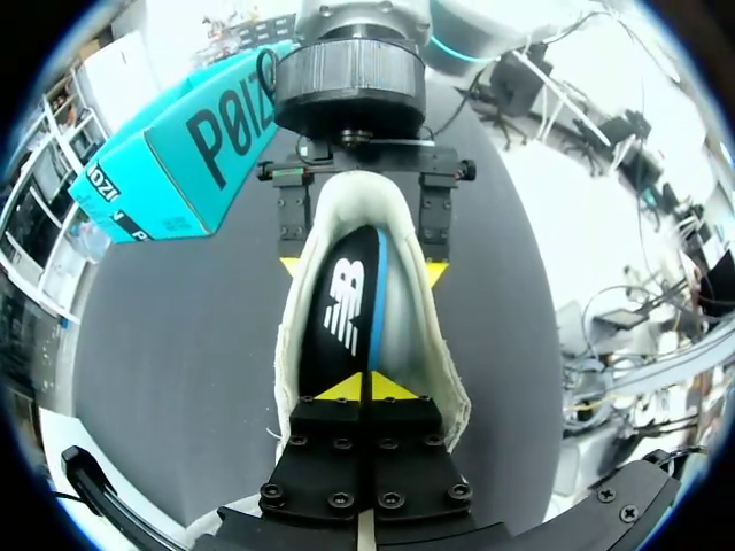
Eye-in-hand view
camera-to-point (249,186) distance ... 28.0 centimetres
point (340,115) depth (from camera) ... 7.8 centimetres
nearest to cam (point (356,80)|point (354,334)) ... point (356,80)
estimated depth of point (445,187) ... 13.9 centimetres
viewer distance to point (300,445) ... 6.6 centimetres
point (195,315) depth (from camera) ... 19.9 centimetres
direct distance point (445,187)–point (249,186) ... 26.1 centimetres
